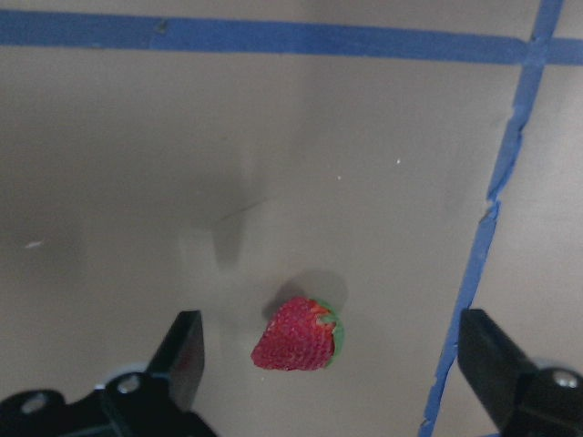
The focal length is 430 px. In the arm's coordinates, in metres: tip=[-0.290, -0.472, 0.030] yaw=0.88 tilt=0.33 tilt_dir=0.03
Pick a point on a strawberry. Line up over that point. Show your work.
Strawberry: at (300, 334)
Spot straight below the gripper: (310, 276)
Offset right in the picture: about -0.010 m
Offset up in the picture: about -0.011 m
Picture right, in the arm's axes = (cos(yaw), sin(yaw)) = (cos(0.88), sin(0.88)) = (0.637, 0.771)
Picture up, in the arm's axes = (-sin(yaw), cos(yaw)) = (-0.771, 0.637)
Move = offset right * picture right + offset up * picture up = -0.010 * (0.637, 0.771) + (-0.011) * (-0.771, 0.637) = (0.002, -0.015) m
New position = tip + move = (-0.290, -0.472) + (0.002, -0.015) = (-0.288, -0.487) m
Distance to move = sqrt(0.002^2 + (-0.015)^2) = 0.015 m
Already lined up (within 0.02 m)? 0.015 < 0.02, so yes
